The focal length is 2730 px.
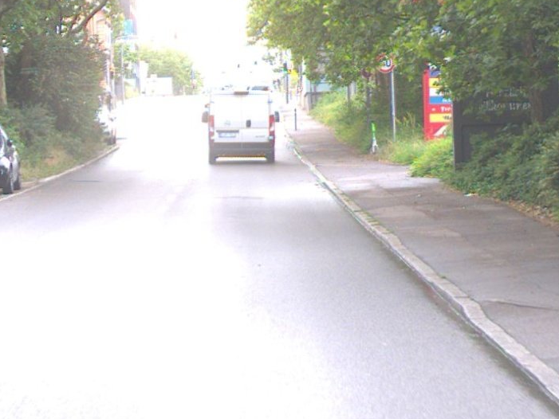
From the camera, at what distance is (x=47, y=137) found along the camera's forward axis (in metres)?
70.7

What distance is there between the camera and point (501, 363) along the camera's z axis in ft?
58.4

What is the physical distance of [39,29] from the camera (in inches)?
2930

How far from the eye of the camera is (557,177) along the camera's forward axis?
41821 millimetres

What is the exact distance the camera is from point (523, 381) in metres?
16.7
